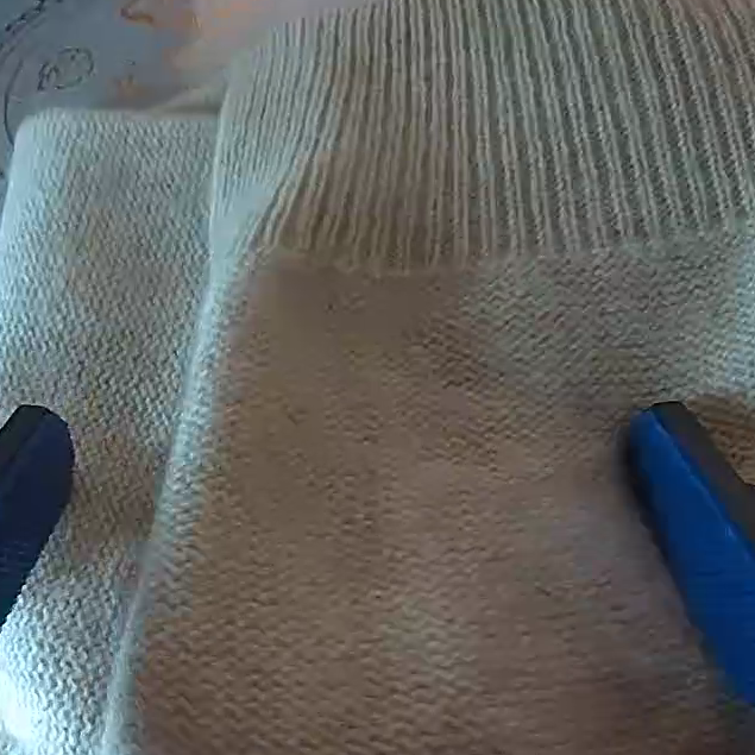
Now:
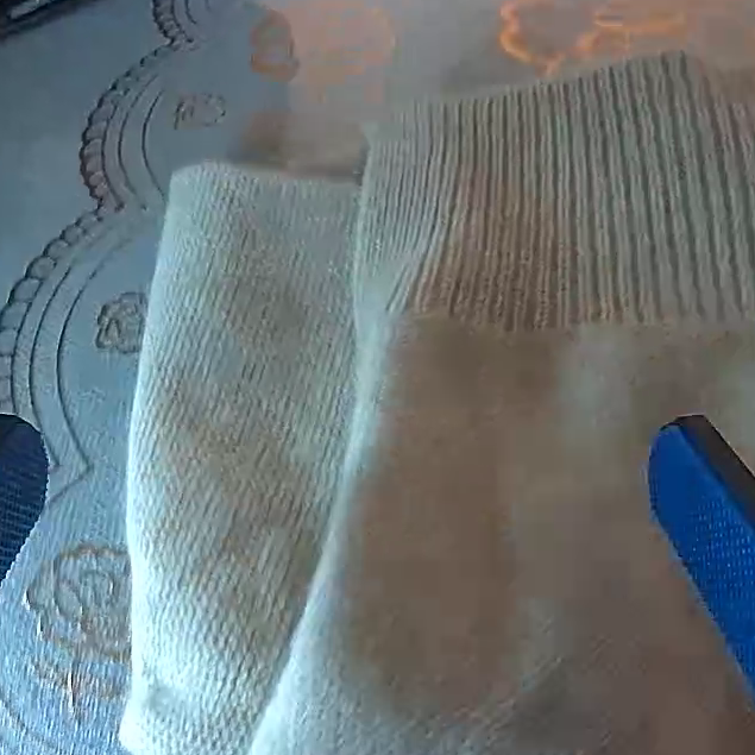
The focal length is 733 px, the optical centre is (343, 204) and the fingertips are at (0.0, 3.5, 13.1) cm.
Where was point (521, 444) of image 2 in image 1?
[406, 410]
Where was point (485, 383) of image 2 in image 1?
[359, 336]
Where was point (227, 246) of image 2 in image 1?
[68, 202]
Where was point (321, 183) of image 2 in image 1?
[177, 121]
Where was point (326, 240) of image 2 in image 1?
[182, 185]
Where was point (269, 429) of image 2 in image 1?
[118, 415]
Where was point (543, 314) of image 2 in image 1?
[435, 247]
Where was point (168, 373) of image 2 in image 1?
[2, 356]
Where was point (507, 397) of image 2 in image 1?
[387, 353]
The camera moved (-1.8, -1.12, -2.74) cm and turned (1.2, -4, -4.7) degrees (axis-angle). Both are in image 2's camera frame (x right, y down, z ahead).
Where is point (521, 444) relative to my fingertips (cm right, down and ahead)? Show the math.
Match in image 1: (406, 410)
Lens distortion: too large to triangulate
Depth by eye ≈ 14.2 cm
Right of the camera ≈ 3.7 cm
Down from the camera ≈ 4.9 cm
Offset = (right, down, depth) − fingertips = (3.7, 4.9, 14.2) − (0.0, 3.5, 13.1) = (3.7, 1.4, 1.1) cm
Between the fingers? maybe
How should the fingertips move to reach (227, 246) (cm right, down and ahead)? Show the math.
Match in image 1: (68, 202)
Lens distortion: too large to triangulate
Depth by eye ≈ 18.7 cm
Right of the camera = (x − centre x) × depth / focal length = (227 − 343) × 18.7 / 733 = -3.0 cm
Down from the camera = (y − centre y) × depth / focal length = (246 − 204) × 18.7 / 733 = 1.1 cm
Offset = (right, down, depth) − fingertips = (-3.0, 1.1, 18.7) − (0.0, 3.5, 13.1) = (-3.0, -2.4, 5.6) cm
Between the fingers? no
